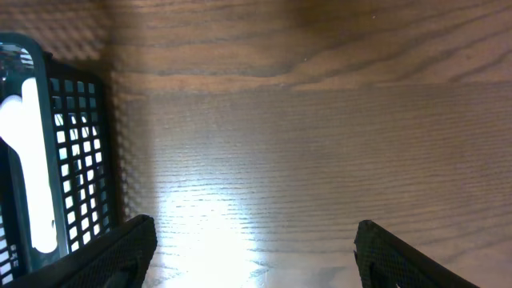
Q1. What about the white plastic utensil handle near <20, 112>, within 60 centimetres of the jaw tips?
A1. yep

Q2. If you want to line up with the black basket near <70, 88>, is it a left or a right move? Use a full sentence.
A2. In this image, the black basket near <70, 88> sits on the gripper's left.

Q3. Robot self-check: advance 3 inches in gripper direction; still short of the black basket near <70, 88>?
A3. yep

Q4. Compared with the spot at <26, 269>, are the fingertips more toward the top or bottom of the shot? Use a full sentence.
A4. The fingertips are nearer the top of the shot than the spot at <26, 269>.

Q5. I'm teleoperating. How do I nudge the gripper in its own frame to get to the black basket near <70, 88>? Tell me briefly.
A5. You'd move 13.7 centimetres left, 2.9 centimetres up and 11.8 centimetres forward.

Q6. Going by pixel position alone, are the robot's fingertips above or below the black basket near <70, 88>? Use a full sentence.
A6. The robot's fingertips appear below the black basket near <70, 88> in the photo.

